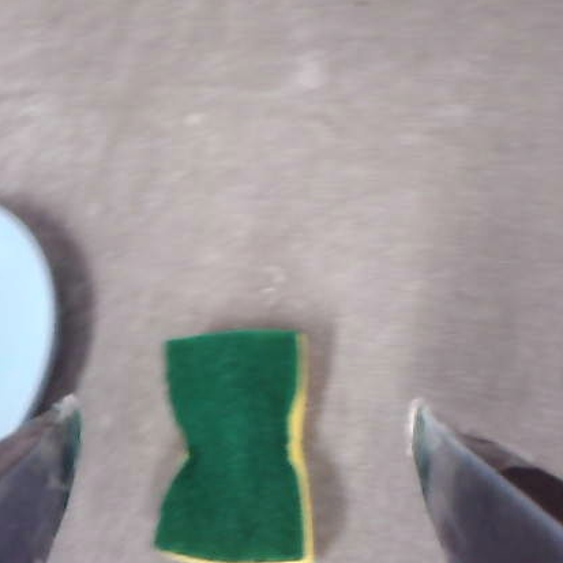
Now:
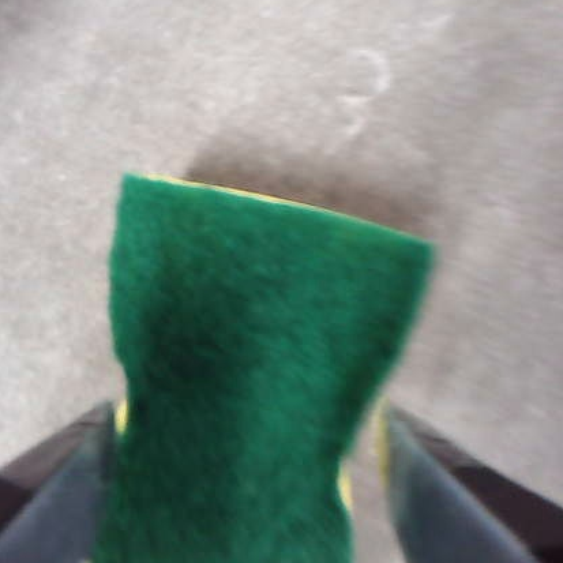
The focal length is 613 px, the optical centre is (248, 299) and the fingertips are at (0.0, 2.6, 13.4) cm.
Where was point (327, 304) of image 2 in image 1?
[256, 369]
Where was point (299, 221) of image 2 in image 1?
[236, 337]
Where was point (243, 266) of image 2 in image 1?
[216, 362]
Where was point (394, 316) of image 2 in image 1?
[289, 364]
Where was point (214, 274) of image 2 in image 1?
[206, 367]
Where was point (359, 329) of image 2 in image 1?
[273, 377]
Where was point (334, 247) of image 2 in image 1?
[254, 343]
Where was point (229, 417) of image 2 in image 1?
[228, 433]
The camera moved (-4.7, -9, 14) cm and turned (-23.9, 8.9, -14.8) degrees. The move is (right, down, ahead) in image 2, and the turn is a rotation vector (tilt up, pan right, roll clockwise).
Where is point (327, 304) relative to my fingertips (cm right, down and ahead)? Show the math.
Match in image 1: (256, 369)
Lens distortion: small
Corrected for the turn = (256, 369) rotated by (23.9, -8.9, 14.8) degrees = (174, 96)
Shift in y = 96 - 304 = -208 px
Pixels from centre = 96 - 299 = -203 px
Depth = (focal length * move down - pixels from centre * move ahead) / shift = (613 * (-9) - (-203) * 14) / (-208) = (-5517 - (-2842)) / (-208) = -2675 / (-208) = 12.9 cm
Right of the camera = (x - centre x) * depth / focal length = (327 - 248) * 12.9 / 613 = 1.7 cm
Down from the camera = (y - centre y) * depth / focal length = (304 - 299) * 12.9 / 613 = 0.1 cm
From the fingertips = (right, down, depth) - fingertips = (1.7, 0.1, 12.9) - (0.0, 2.6, 13.4) = (1.7, -2.5, -0.5) cm
Between the fingers? no
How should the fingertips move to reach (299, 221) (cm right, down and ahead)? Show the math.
Match in image 1: (236, 337)
Lens distortion: small
Corrected for the turn = (236, 337) rotated by (23.9, -8.9, 14.8) degrees = (160, 54)
Shift in y = 54 - 221 = -167 px
Pixels from centre = 54 - 299 = -245 px
Depth = (focal length * move down - pixels from centre * move ahead) / shift = (613 * (-9) - (-245) * 14) / (-167) = (-5517 - (-3430)) / (-167) = -2087 / (-167) = 12.5 cm
Right of the camera = (x - centre x) * depth / focal length = (299 - 248) * 12.5 / 613 = 1.0 cm
Down from the camera = (y - centre y) * depth / focal length = (221 - 299) * 12.5 / 613 = -1.6 cm
From the fingertips = (right, down, depth) - fingertips = (1.0, -1.6, 12.5) - (0.0, 2.6, 13.4) = (1.0, -4.2, -0.9) cm
Between the fingers? no
